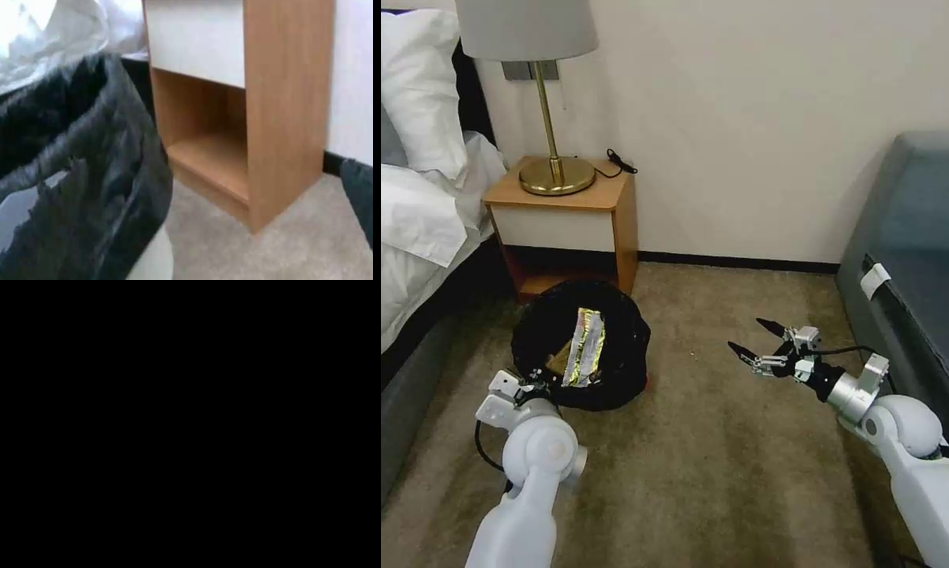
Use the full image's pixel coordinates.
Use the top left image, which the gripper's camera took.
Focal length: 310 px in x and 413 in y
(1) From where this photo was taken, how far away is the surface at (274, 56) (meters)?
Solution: The depth is 0.700 meters.
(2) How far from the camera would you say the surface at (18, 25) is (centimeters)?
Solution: That's 75.0 centimeters.
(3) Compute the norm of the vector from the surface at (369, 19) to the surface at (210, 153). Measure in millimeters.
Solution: ~495 millimeters
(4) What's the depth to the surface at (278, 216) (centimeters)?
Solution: Roughly 80.8 centimeters.
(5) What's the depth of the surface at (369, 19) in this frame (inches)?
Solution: The depth is 29.8 inches.
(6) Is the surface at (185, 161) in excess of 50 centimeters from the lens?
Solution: yep
